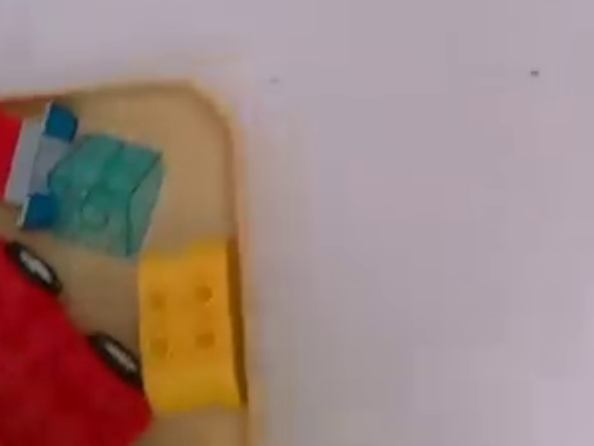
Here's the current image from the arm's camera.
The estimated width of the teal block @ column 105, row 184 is 4.0 centimeters.
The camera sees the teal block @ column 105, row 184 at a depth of 29.7 centimeters.
